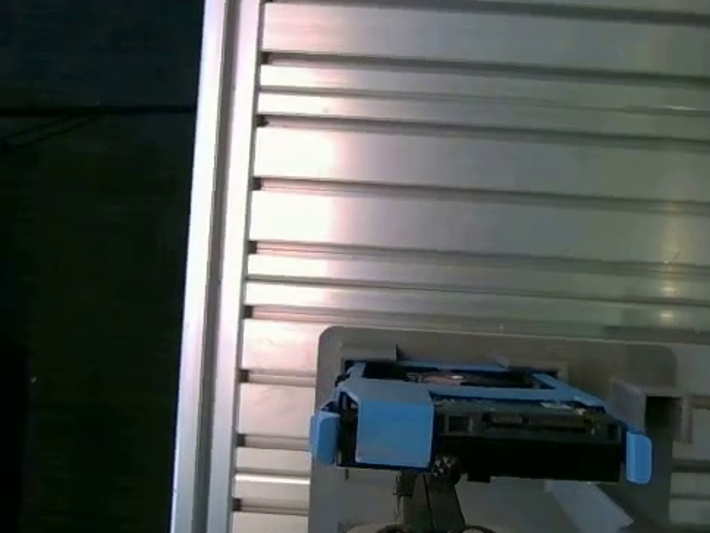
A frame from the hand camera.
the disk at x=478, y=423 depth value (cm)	20.1
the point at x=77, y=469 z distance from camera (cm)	118.4
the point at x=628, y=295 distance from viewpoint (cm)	34.8
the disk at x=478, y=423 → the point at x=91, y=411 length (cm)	116.2
